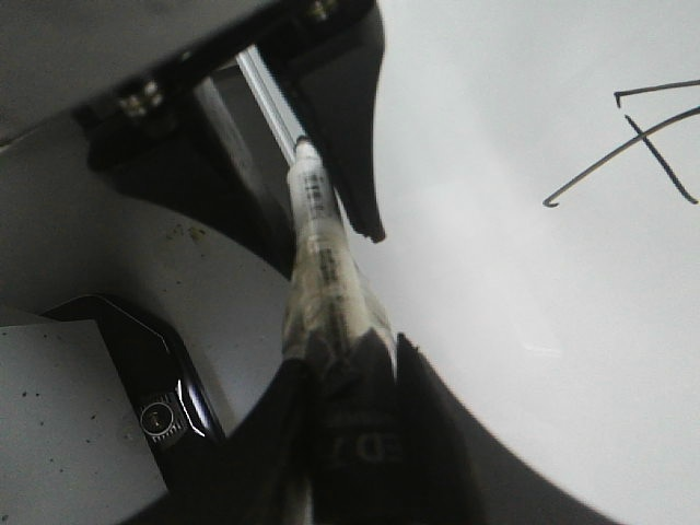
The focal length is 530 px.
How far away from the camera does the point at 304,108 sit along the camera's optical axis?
4.63 inches

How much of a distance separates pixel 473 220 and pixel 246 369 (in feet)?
2.46

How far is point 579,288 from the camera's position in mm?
313

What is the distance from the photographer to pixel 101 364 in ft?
2.55

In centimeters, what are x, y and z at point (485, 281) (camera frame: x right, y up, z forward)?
(8.7, -2.0, 35.4)

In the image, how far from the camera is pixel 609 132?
28.8cm

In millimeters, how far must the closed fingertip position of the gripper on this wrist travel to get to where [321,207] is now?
55

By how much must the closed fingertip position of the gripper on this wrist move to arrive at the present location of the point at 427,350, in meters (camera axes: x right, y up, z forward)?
(0.053, -0.042, 0.279)

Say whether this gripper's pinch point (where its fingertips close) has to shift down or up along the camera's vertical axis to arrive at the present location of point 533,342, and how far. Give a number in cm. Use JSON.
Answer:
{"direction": "down", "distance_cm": 2.6}

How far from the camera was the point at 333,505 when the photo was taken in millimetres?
84

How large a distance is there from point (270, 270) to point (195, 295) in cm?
15.1

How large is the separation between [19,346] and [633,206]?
2.102 ft

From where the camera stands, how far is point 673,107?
0.873ft

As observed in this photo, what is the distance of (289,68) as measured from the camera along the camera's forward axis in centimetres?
10.7

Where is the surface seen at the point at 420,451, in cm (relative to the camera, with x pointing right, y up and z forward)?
(1.0, -3.1, 8.2)

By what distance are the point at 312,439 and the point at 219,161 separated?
62 millimetres

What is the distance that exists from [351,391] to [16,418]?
589 mm

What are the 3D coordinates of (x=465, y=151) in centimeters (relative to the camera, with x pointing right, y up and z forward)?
(7.2, 6.4, 34.7)

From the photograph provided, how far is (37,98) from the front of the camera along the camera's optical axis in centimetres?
7.7

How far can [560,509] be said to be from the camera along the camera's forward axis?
0.06 metres

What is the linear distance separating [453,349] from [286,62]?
30.5 centimetres

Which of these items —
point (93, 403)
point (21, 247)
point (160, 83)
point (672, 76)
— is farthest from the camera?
point (21, 247)

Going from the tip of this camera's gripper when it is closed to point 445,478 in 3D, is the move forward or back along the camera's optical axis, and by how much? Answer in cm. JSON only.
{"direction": "back", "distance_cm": 4.6}

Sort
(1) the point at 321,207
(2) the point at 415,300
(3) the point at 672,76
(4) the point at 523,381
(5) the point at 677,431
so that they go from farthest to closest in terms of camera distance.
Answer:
1. (2) the point at 415,300
2. (4) the point at 523,381
3. (5) the point at 677,431
4. (3) the point at 672,76
5. (1) the point at 321,207

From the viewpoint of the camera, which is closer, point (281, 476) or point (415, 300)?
point (281, 476)

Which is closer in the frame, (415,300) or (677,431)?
(677,431)

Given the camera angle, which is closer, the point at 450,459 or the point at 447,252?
the point at 450,459
